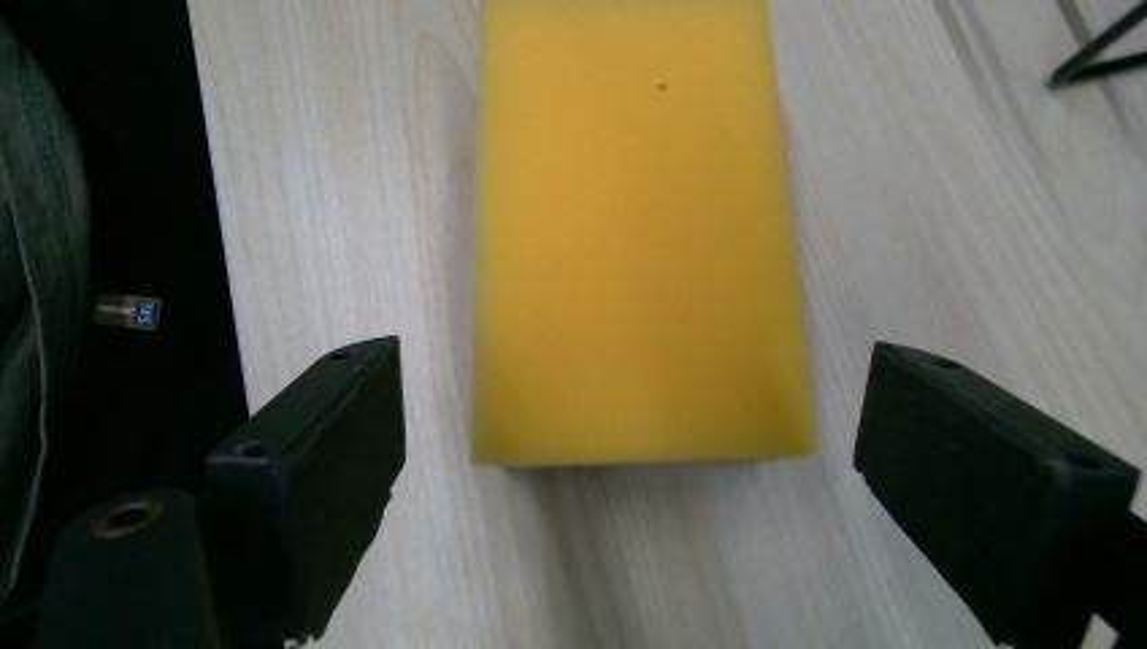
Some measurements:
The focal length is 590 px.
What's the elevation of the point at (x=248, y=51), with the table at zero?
It's 0.0 cm up.
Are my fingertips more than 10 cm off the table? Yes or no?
no
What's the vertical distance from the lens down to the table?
It's 15.4 cm up.
